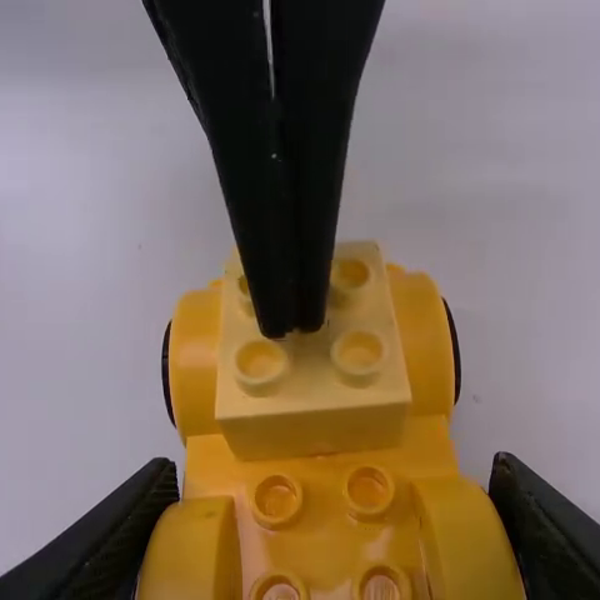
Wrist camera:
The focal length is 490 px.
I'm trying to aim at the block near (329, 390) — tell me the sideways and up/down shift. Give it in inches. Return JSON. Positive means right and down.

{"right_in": 0.0, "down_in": -1.1}

